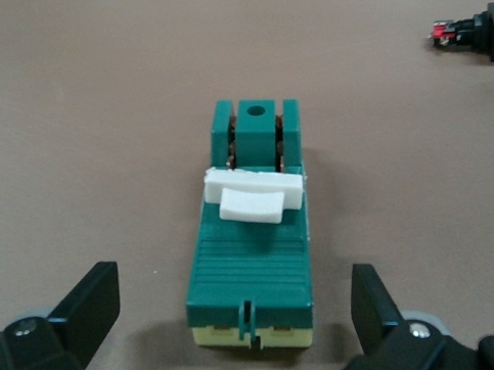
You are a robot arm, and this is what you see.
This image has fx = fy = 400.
[request] What's your best estimate of how long the white lever at 253,195 is?
(A) 0.9 inches
(B) 0.5 inches
[reply] A
[request] From this vantage point, how far off is the white lever at 253,195?
(A) 6.0 inches
(B) 3.5 inches
[reply] A
